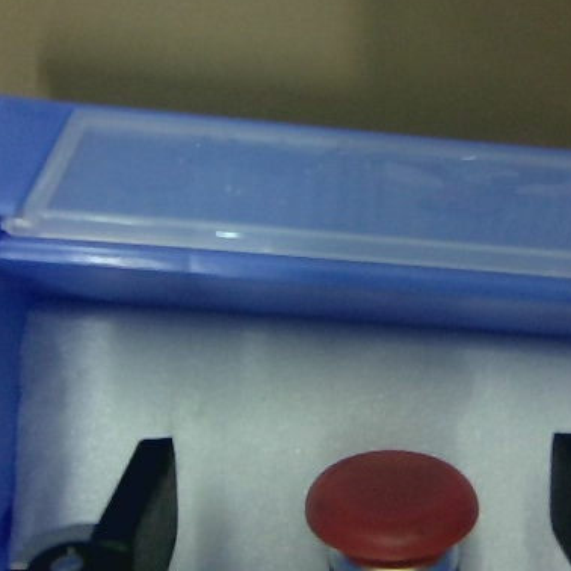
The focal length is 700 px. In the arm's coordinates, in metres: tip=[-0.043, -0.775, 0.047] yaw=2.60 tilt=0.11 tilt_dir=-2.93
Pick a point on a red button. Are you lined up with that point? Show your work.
Red button: at (393, 509)
Spot straight below the gripper: (358, 459)
Error right in the image ≈ 0.005 m
Error up in the image ≈ -0.005 m
Image right, in the arm's axes = (cos(yaw), sin(yaw)) = (cos(2.60), sin(2.60)) = (-0.857, 0.516)
Image up, in the arm's axes = (-sin(yaw), cos(yaw)) = (-0.516, -0.857)
Move = error right × image right + error up × image up = 0.005 × (-0.857, 0.516) + (-0.005) × (-0.516, -0.857) = (-0.002, 0.007) m
Target = tip + move = (-0.043, -0.775) + (-0.002, 0.007) = (-0.045, -0.768) m
Distance to move = √((-0.002)² + 0.007²) = 0.007 m
Lined up (within 0.02 m)? 0.007 < 0.02, so yes
